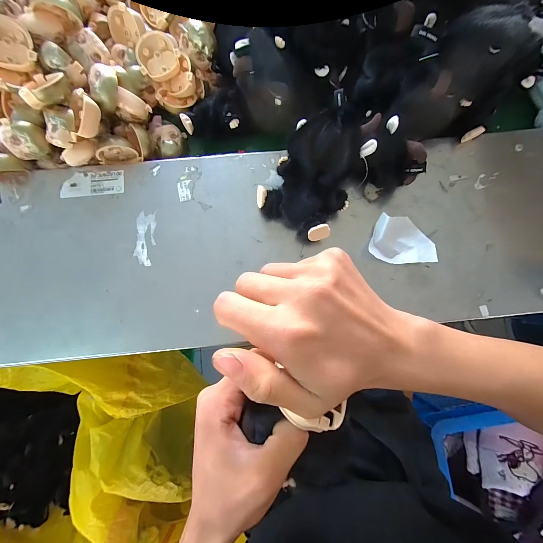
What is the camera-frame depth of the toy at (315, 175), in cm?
30.3
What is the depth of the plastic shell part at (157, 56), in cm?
31.7
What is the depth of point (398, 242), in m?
0.303
